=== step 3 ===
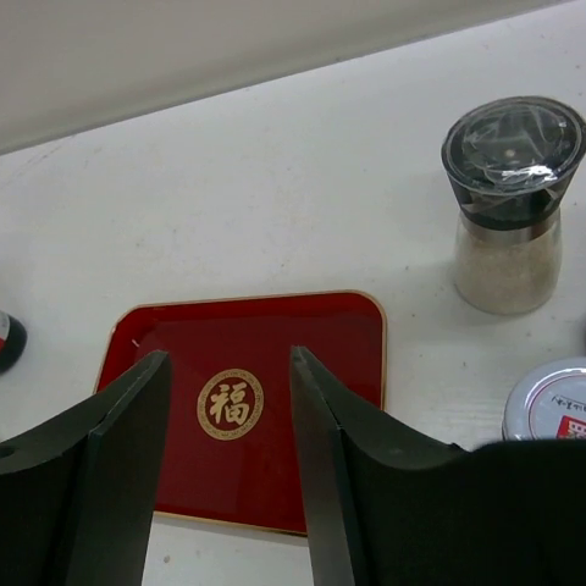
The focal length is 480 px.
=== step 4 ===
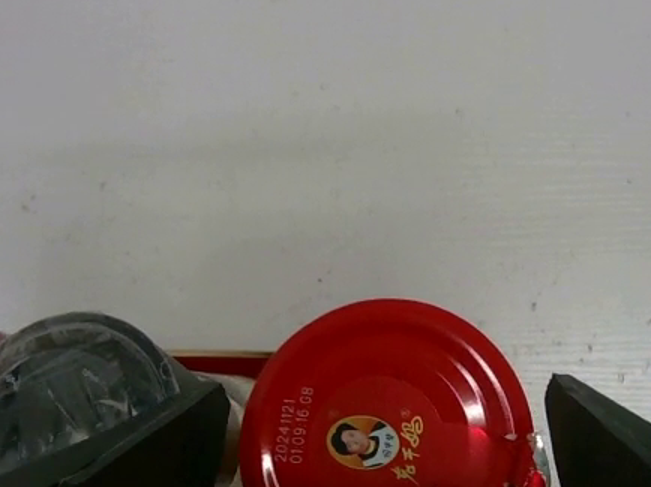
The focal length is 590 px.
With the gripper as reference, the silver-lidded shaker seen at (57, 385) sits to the left.
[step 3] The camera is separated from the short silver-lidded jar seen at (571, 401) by 7.8 in.
